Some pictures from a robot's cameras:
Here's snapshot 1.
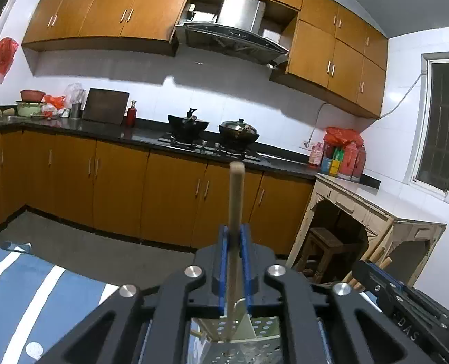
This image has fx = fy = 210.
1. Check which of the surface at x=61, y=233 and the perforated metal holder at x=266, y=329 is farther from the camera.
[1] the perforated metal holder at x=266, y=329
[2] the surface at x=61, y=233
2
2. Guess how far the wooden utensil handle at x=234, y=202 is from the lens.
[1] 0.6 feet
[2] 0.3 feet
2
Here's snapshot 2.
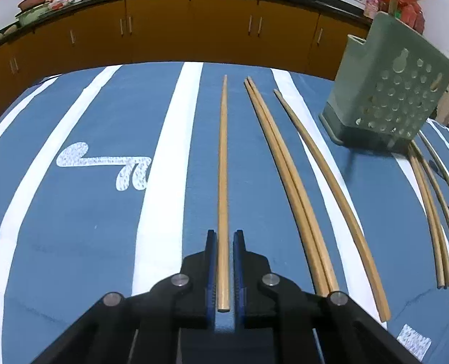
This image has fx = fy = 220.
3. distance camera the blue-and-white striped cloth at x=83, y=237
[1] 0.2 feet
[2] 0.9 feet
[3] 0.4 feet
3
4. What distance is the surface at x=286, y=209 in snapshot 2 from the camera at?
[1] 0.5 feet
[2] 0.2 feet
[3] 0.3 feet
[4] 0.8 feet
1
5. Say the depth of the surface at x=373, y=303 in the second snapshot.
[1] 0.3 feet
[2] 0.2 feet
1
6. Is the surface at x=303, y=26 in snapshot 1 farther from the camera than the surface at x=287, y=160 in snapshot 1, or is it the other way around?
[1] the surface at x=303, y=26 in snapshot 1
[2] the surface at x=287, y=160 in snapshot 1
2
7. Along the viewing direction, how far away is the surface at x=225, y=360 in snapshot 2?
0.3 feet.
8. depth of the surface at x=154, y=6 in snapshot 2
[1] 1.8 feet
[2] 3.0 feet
2
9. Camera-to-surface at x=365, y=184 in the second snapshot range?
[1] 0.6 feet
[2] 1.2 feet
1
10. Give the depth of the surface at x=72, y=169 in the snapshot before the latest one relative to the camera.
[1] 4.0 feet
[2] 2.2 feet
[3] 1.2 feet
1
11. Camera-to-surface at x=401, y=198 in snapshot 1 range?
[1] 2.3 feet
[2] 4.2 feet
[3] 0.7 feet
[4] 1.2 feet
2
